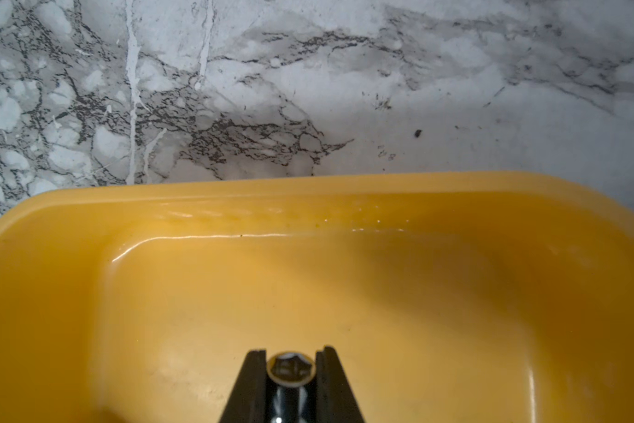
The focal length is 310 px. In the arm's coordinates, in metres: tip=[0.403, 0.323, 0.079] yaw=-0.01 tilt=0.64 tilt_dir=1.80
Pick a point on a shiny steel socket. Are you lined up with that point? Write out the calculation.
Shiny steel socket: at (291, 369)
Where the gripper would land if lowered vertically: (292, 372)
Error right in the picture: about 0.003 m
Error up in the picture: about 0.007 m
Picture right, in the arm's axes = (cos(yaw), sin(yaw)) = (cos(-0.01), sin(-0.01)) = (1.000, -0.010)
Picture up, in the arm's axes = (-sin(yaw), cos(yaw)) = (0.010, 1.000)
Move = error right * picture right + error up * picture up = 0.003 * (1.000, -0.010) + 0.007 * (0.010, 1.000) = (0.003, 0.007) m
Goal = tip + move = (0.403, 0.323) + (0.003, 0.007) = (0.406, 0.330) m
Distance to move = sqrt(0.003^2 + 0.007^2) = 0.008 m
Lined up (within 0.02 m)? 0.008 < 0.02, so yes
